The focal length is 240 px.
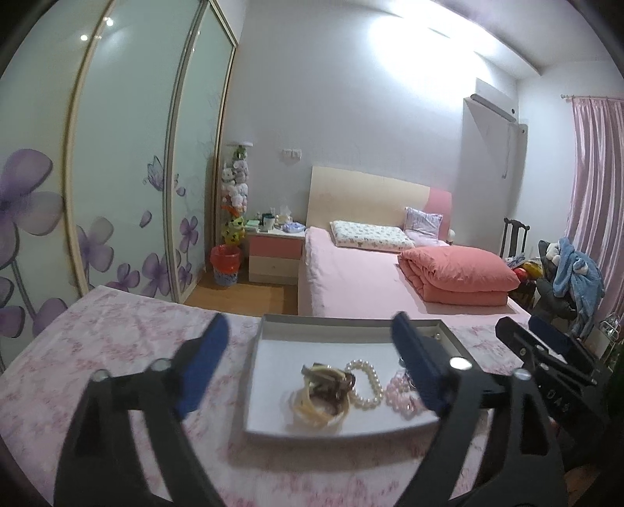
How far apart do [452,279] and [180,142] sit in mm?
1773

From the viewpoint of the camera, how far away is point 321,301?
1.081 m

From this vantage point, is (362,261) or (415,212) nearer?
(362,261)

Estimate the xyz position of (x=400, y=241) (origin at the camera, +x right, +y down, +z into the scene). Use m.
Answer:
(0.709, -0.105, 1.825)

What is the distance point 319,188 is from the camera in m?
2.071

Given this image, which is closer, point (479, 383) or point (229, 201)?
point (479, 383)

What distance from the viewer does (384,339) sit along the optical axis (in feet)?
1.229

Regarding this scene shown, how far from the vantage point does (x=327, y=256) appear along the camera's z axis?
5.182ft

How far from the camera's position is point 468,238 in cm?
235.5

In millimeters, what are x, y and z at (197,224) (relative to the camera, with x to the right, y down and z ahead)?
(-920, -243, 1765)

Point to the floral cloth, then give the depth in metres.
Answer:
(129, 343), 0.266 metres

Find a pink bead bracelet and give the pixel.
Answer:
[400, 394]

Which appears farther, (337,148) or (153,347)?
(337,148)

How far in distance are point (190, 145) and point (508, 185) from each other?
344.1 centimetres

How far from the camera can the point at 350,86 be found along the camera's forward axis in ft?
5.980

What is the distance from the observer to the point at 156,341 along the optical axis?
0.290 m

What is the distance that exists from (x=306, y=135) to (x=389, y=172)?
84.6 centimetres

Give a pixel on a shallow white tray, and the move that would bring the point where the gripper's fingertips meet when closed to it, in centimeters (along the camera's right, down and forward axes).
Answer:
[269,374], offset (-5.5, 12.3, 15.2)

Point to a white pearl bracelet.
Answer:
[365,384]

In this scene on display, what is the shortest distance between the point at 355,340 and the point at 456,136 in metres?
2.600

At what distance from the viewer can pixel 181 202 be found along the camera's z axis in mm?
1435
